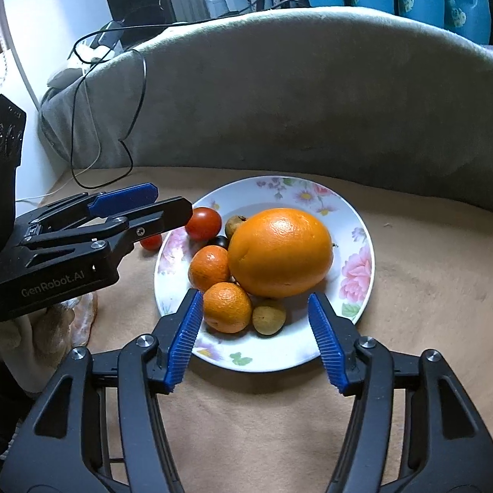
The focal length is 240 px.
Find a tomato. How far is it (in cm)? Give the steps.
Location: (203, 225)
Opposite edges: (196, 240), (212, 209)
Size in the image = √((212 − 196)² + (240 − 209)²) = 35 px
True size ≈ 3.0 cm
Depth = focal length × true size / size in the image = 240 × 3.0 / 35 = 20.6 cm
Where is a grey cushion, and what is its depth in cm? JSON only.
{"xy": [360, 95], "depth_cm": 16.9}
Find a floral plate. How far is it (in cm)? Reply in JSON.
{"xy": [347, 284], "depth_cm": 16.0}
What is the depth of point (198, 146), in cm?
28.8
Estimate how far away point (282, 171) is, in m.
0.281
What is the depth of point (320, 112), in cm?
20.0
